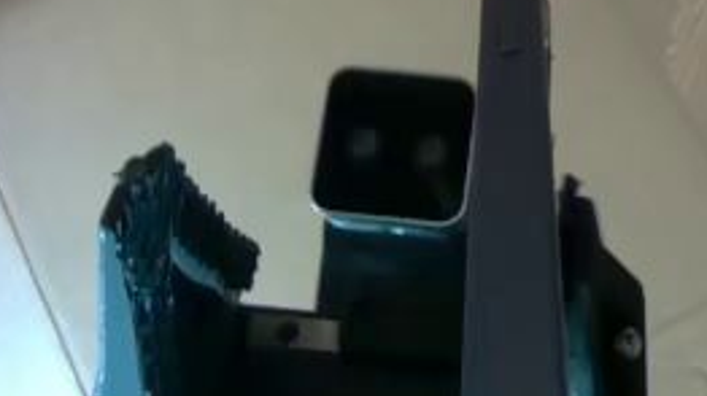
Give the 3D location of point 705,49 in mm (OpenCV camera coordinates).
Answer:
(254, -108, 598)

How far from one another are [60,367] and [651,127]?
652mm

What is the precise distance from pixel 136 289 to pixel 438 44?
0.763 meters

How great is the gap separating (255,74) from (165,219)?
79.4 centimetres

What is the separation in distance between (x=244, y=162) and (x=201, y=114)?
69 millimetres

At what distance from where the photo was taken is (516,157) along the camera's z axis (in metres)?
0.098

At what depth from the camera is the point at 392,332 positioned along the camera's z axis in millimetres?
203

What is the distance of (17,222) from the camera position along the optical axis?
3.298 ft

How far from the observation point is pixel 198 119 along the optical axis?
3.122ft

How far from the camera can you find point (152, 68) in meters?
0.968

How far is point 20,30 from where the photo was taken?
101.2 centimetres

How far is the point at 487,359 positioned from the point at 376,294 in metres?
0.133

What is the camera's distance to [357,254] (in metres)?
0.221

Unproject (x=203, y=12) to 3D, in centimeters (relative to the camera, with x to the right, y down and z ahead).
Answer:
(-14.9, -19.4, 95.5)

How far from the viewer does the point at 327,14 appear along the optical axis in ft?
3.007

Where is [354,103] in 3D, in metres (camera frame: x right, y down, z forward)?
(0.001, -0.025, 0.240)

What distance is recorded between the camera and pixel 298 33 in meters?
0.925
